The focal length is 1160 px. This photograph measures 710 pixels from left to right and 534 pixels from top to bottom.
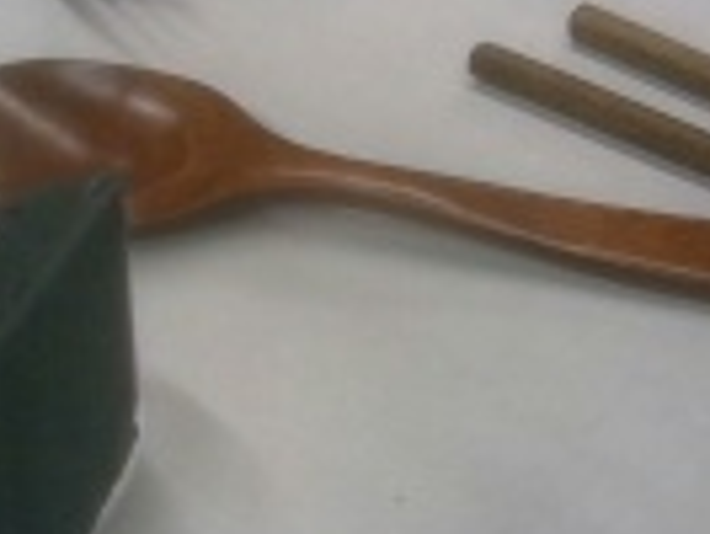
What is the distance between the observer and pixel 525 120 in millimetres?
226

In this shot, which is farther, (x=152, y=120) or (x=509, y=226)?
(x=152, y=120)

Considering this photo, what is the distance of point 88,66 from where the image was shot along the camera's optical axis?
9.46 inches

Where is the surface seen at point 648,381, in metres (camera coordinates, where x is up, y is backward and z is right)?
(-0.018, -0.185, 0.047)

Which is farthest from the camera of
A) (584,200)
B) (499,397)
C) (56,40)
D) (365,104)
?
(56,40)

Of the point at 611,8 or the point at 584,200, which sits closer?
the point at 584,200

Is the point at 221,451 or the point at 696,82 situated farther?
the point at 696,82

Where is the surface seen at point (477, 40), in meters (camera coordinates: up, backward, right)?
(0.048, -0.243, 0.026)

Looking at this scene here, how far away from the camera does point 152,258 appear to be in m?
0.223

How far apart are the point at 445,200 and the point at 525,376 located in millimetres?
34

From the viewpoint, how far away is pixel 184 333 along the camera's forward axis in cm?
21.1

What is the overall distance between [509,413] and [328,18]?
0.110 meters

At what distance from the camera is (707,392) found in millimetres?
182

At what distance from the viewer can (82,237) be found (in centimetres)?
8.8

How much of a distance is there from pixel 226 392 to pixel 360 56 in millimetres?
84

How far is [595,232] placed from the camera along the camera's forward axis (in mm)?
197

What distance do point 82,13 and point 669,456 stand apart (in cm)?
17.6

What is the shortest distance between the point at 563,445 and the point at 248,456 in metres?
0.051

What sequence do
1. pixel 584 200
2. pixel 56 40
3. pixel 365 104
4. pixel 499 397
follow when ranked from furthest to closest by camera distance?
pixel 56 40
pixel 365 104
pixel 584 200
pixel 499 397

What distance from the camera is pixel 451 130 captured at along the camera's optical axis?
0.750 feet

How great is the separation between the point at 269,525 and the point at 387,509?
0.73 inches

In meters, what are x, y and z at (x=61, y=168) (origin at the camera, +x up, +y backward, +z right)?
(0.019, -0.222, -0.055)

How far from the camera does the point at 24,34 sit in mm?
278
